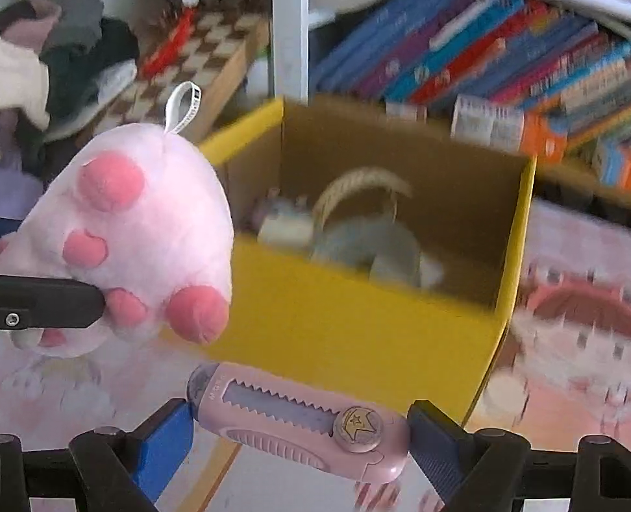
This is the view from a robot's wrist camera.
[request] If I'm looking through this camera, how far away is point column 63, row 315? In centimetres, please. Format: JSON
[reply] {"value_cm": 15.1}
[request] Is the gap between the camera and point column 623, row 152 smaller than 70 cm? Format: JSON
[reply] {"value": true}
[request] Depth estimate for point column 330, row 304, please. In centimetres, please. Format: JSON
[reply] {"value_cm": 25.2}
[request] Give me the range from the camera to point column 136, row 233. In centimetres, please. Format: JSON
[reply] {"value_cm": 15.4}
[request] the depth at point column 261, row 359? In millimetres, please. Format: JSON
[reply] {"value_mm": 309}
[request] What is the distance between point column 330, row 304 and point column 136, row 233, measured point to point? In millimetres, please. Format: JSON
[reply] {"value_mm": 123}
